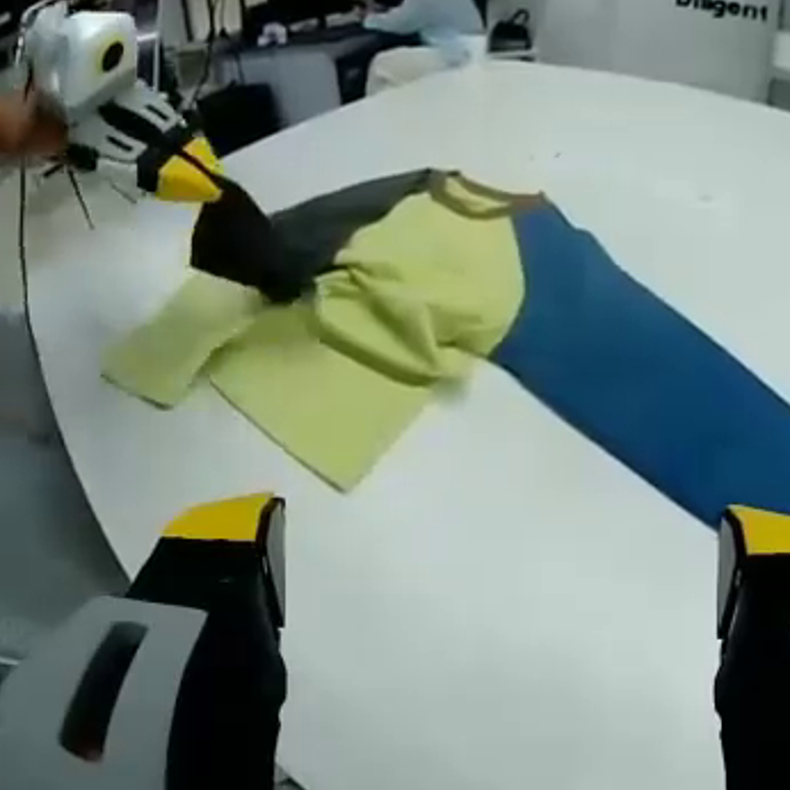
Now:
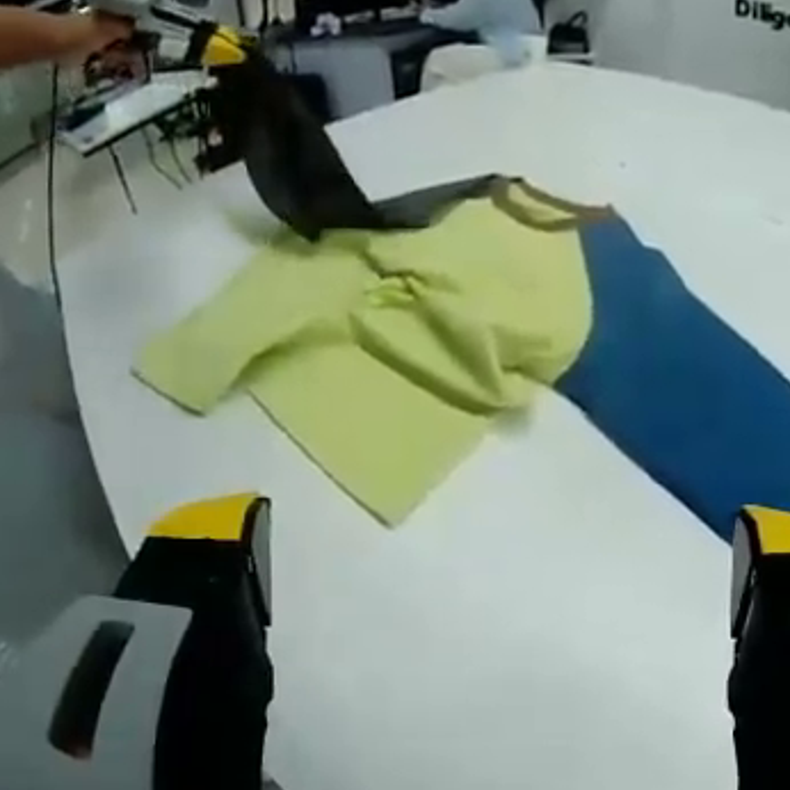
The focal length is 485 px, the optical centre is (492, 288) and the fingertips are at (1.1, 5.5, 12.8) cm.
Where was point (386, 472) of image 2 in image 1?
[339, 445]
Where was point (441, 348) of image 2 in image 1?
[384, 330]
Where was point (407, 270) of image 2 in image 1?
[352, 263]
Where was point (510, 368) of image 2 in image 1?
[445, 343]
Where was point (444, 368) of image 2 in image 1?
[386, 347]
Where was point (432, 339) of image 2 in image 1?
[375, 322]
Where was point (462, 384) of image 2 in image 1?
[403, 360]
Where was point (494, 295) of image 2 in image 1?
[431, 280]
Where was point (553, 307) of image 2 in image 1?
[487, 287]
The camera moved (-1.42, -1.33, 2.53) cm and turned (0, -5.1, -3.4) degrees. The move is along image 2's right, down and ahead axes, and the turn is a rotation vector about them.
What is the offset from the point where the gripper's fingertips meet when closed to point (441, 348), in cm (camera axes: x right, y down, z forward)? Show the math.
Same point in image 1: (384, 330)
Lens distortion: small
Corrected for the turn = (384, 330) rotated by (0, 5.1, 3.4) degrees = (426, 324)
Shift in y = 324 - 348 = -24 px
Pixels from centre = 324 - 288 = 36 px
Depth = (focal length × move down - pixels from centre × move ahead) / shift = (485 × (-1.33) - 36 × 2.53) / (-24) = (-645.05 - 91.08) / (-24) = -736.13 / (-24) = 30.7 cm
Right of the camera = (x - centre x) × depth / focal length = (441 - 492) × 30.7 / 485 = -3.2 cm
Down from the camera = (y - centre y) × depth / focal length = (348 - 288) × 30.7 / 485 = 3.8 cm
From the fingertips = (right, down, depth) - fingertips = (-3.2, 3.8, 30.7) - (1.1, 5.5, 12.8) = (-4.3, -1.7, 17.9) cm
If I closed now, would that point be between the fingertips? no
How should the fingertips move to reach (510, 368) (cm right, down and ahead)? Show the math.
Same point in image 1: (445, 343)
Lens distortion: small
Corrected for the turn = (445, 343) rotated by (0, 5.1, 3.4) degrees = (485, 341)
Shift in y = 341 - 368 = -27 px
Pixels from centre = 341 - 288 = 53 px
Depth = (focal length × move down - pixels from centre × move ahead) / shift = (485 × (-1.33) - 53 × 2.53) / (-27) = (-645.05 - 134.09) / (-27) = -779.14 / (-27) = 28.9 cm
Right of the camera = (x - centre x) × depth / focal length = (510 - 492) × 28.9 / 485 = 1.1 cm
Down from the camera = (y - centre y) × depth / focal length = (368 - 288) × 28.9 / 485 = 4.8 cm
From the fingertips = (right, down, depth) - fingertips = (1.1, 4.8, 28.9) - (1.1, 5.5, 12.8) = (0.0, -0.7, 16.1) cm
If I closed now, would that point be between the fingertips? no
